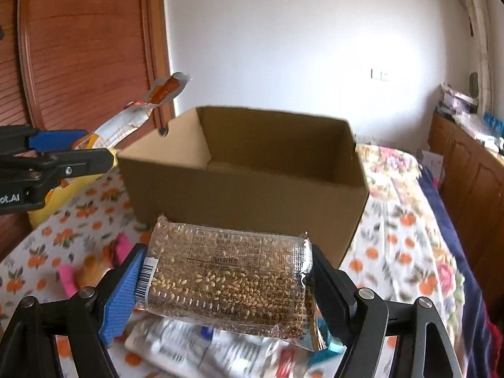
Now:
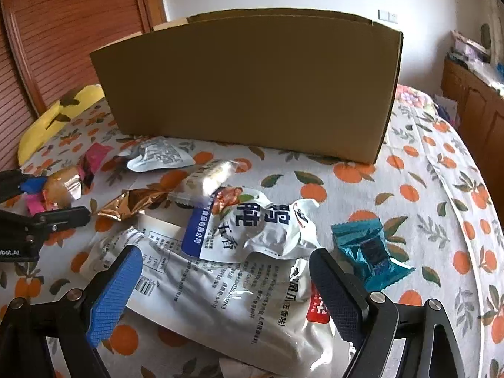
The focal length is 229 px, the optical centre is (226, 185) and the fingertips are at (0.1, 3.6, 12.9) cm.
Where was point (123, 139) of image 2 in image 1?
[140, 229]
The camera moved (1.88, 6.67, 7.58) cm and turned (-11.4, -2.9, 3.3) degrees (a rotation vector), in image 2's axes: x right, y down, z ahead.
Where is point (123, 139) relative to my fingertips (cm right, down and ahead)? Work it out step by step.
Same point in image 1: (140, 229)
Lens distortion: too large to triangulate
Depth by eye ≈ 27.1 cm
Right of the camera ≈ -13.4 cm
Down from the camera ≈ -5.9 cm
Offset = (right, down, depth) − fingertips = (-13.4, -5.9, 27.1) − (0.1, 3.6, 12.9) = (-13.5, -9.5, 14.2) cm
Is that point where the fingertips would close? no
